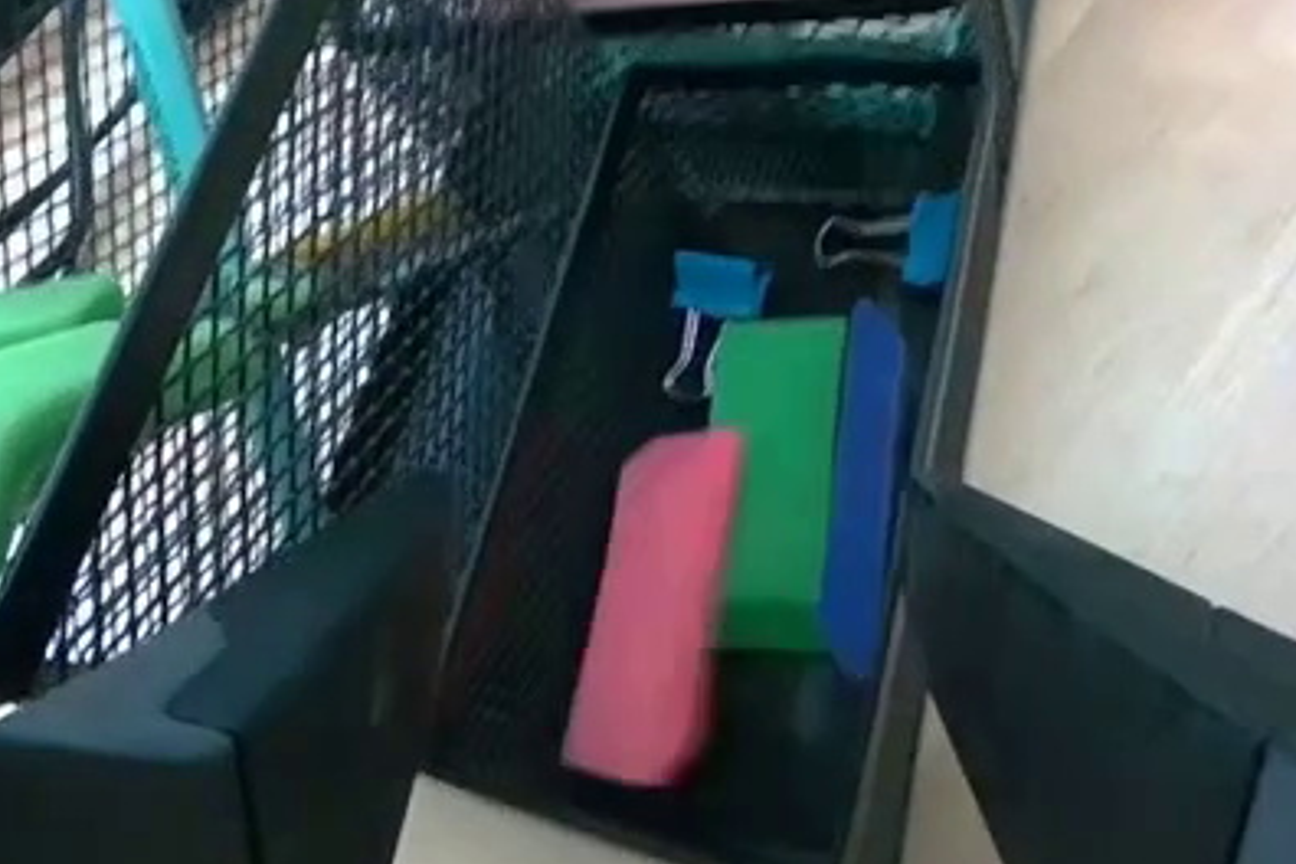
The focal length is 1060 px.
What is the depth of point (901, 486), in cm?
14.7
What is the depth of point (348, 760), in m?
0.07
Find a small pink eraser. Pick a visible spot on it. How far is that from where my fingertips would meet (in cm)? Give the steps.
Where the fingertips would meet: pixel (677, 516), depth: about 11.0 cm
Small pink eraser: pixel (646, 682), depth: about 14.3 cm
Forward = object depth - fingertip depth = 14.3 - 11.0 = 3.3 cm
Right of the fingertips: about -0.1 cm
Down from the fingertips: about 2.8 cm
Straight-line distance = sqrt(forward^2 + right^2 + down^2) = sqrt(3.3^2 + (-0.1)^2 + 2.8^2) = 4.3 cm
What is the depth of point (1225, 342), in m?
0.15
